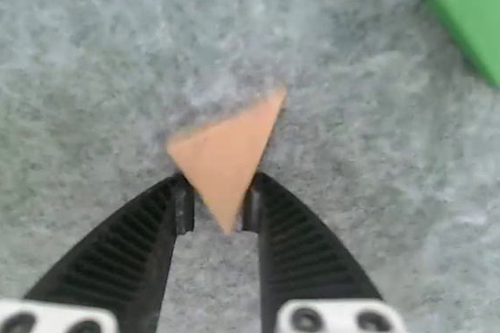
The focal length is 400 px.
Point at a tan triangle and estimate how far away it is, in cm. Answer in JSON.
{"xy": [218, 158], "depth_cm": 11.0}
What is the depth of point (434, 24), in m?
0.103
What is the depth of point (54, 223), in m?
0.127
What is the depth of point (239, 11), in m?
0.101
